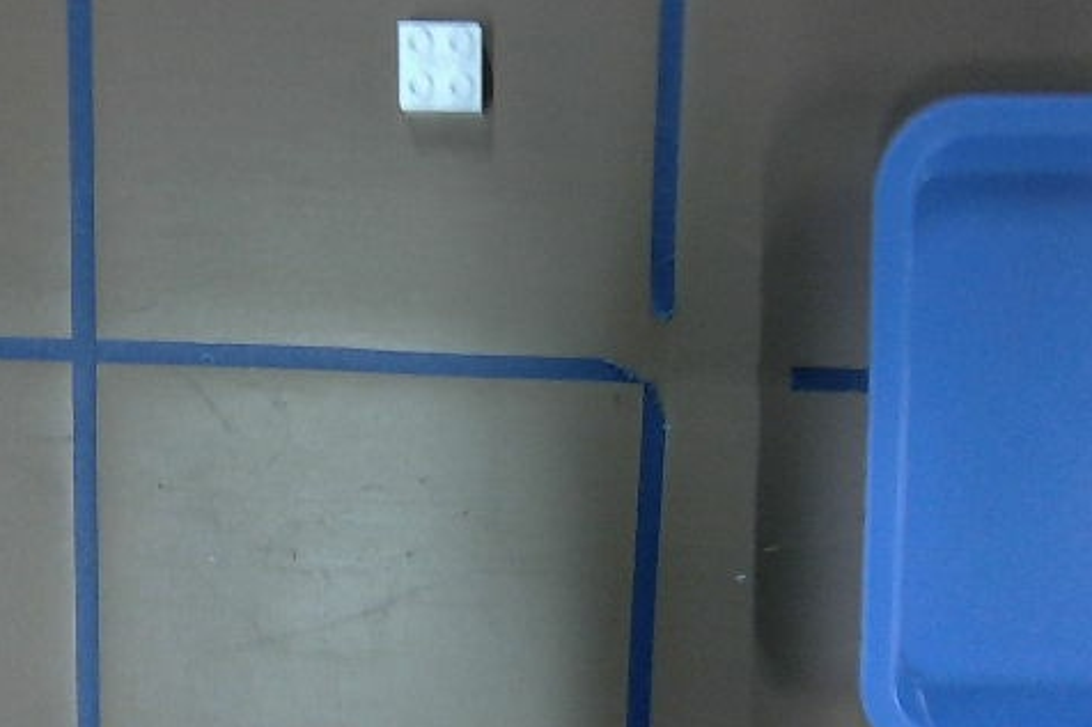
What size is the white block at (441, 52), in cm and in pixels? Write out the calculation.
Actual size ~ 3.5 cm
Opposite edges: (441, 21), (441, 111)
Size in pixels = 111 - 21 = 90 px
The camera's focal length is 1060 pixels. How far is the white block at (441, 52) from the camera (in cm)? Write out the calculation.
Distance from the camera = focal length * actual size / size in pixels = 1060 * 3.5 / 90 = 41.2 cm
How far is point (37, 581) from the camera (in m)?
0.460
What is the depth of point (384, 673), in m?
0.463
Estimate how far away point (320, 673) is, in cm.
46.3
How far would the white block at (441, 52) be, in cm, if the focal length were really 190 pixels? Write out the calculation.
Distance from the camera = focal length * actual size / size in pixels = 190 * 3.5 / 90 = 7.4 cm
